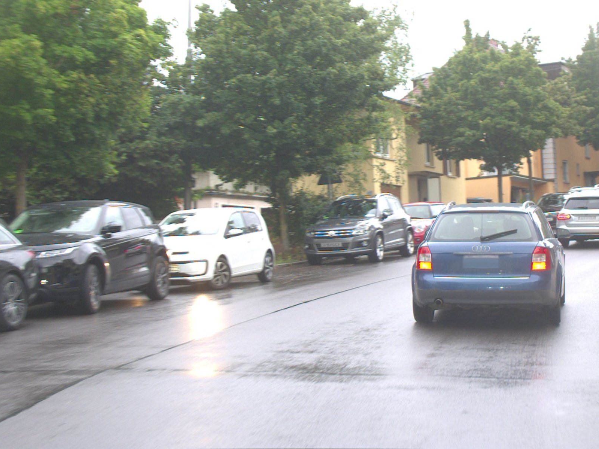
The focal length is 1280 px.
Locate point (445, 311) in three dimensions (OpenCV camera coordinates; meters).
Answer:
(1.64, 0.97, 14.38)

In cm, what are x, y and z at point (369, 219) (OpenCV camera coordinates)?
(170, -13, 3105)

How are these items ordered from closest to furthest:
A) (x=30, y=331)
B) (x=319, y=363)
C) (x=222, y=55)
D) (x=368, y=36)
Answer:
(x=319, y=363) < (x=30, y=331) < (x=222, y=55) < (x=368, y=36)

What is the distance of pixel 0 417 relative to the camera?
9.03 metres

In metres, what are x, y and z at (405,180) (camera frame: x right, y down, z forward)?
(4.29, -1.77, 52.01)

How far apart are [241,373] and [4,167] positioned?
16546mm

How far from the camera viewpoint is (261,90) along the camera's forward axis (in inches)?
1226

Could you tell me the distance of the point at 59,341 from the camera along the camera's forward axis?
14.2 m

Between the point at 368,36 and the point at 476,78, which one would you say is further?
the point at 476,78

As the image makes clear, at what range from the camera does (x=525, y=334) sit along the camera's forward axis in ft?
46.9

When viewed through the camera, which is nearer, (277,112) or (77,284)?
(77,284)

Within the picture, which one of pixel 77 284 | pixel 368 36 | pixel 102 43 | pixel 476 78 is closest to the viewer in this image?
pixel 77 284

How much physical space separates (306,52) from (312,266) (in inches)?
206

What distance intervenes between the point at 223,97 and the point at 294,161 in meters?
2.62

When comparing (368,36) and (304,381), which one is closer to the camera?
(304,381)

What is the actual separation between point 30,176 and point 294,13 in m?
11.1

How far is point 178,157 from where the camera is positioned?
115 ft

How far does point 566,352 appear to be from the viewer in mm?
12702

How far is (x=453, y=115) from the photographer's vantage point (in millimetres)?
54632

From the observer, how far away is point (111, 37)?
22.1m

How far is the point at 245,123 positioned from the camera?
31.6 metres

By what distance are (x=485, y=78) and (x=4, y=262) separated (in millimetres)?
40138

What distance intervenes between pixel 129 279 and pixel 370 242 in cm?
1269
